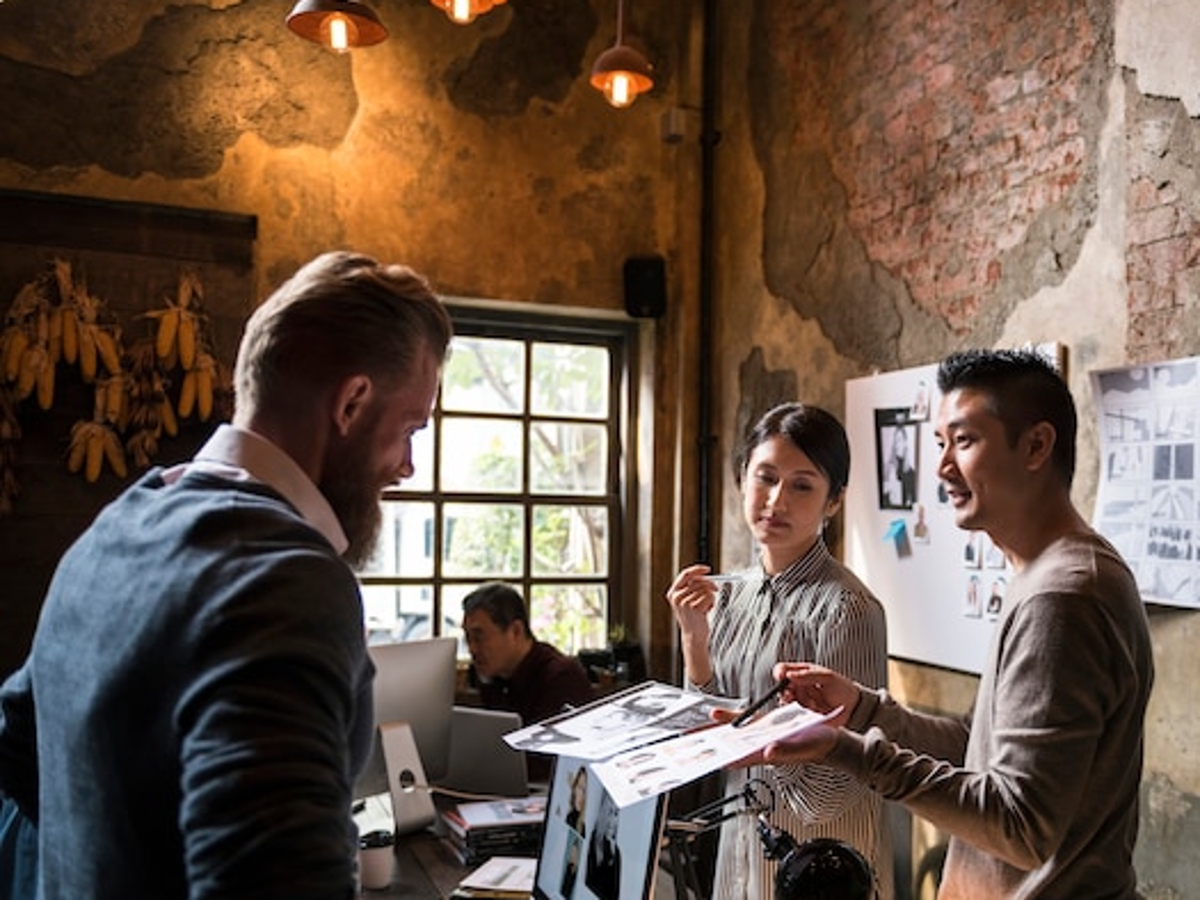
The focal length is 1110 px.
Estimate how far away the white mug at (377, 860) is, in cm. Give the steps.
Endpoints: (377, 829), (377, 890)
Physical span: about 13.1 cm
Span in the image = 890 - 829 = 61 px
Distance from the camera = focal length * physical span / span in the image = 1110 * 13.1 / 61 = 238.4 cm
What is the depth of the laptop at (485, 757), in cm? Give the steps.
Endpoints: (484, 709), (484, 795)
Physical span: about 23.6 cm
Span in the image = 795 - 709 = 86 px
Distance from the camera = focal length * physical span / span in the image = 1110 * 23.6 / 86 = 304.6 cm
